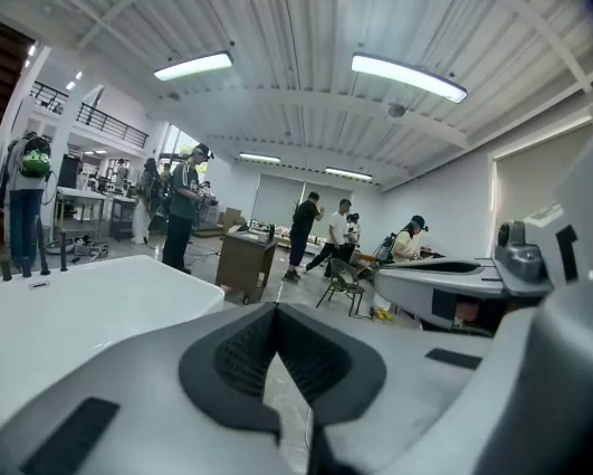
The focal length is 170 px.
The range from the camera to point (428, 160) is 283.9 centimeters.
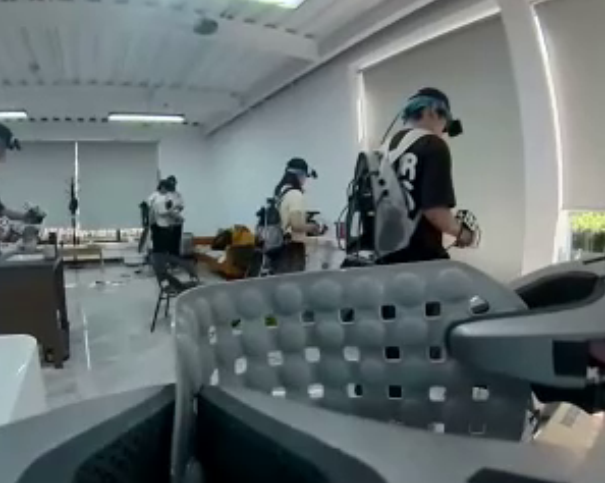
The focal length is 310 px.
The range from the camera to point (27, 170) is 344.9 centimeters.
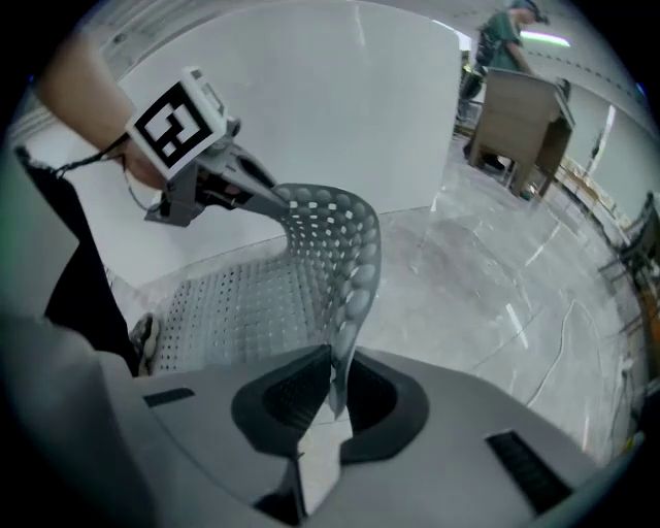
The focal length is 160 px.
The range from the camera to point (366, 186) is 41.1 centimeters.
